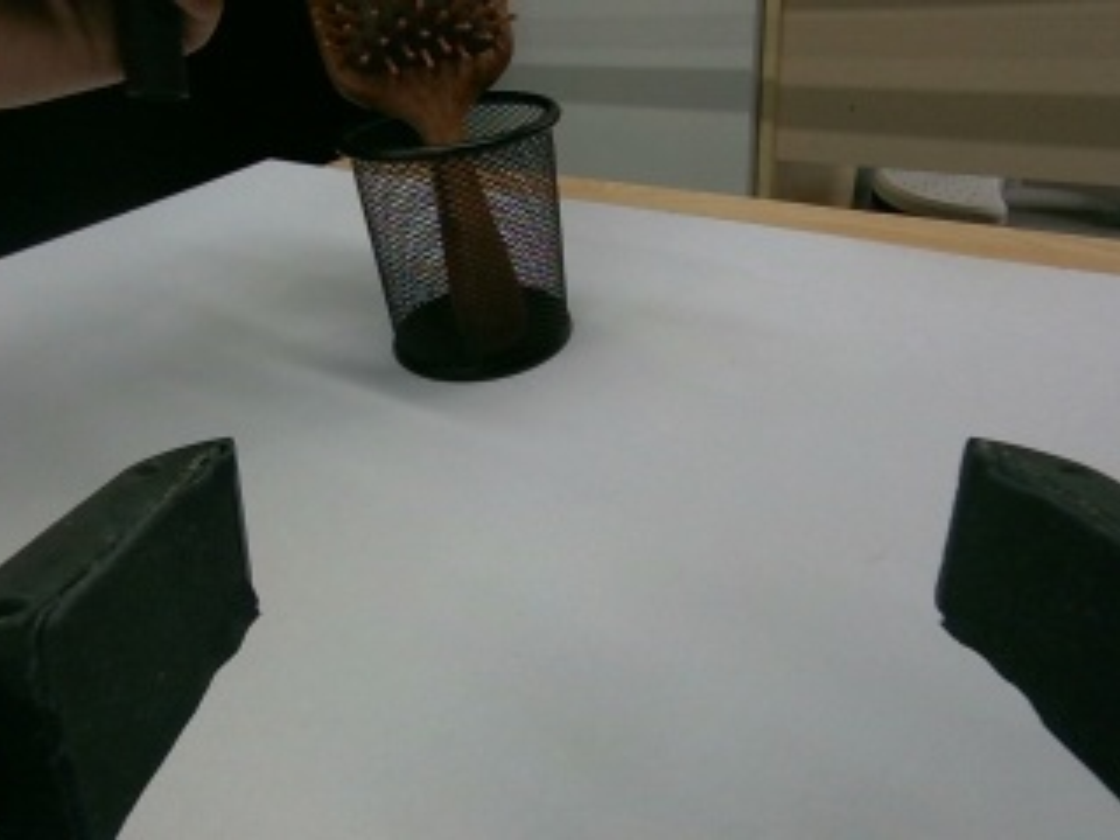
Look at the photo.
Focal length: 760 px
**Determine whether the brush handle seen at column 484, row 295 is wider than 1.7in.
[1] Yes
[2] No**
[2] No

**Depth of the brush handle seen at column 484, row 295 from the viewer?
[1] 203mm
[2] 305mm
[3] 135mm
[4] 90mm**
[2] 305mm

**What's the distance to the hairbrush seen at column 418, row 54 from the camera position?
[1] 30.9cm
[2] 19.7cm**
[1] 30.9cm

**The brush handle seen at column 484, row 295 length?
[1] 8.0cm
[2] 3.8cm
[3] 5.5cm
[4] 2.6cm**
[1] 8.0cm

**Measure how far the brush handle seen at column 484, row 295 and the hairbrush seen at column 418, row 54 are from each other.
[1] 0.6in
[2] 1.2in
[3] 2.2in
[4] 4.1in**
[4] 4.1in

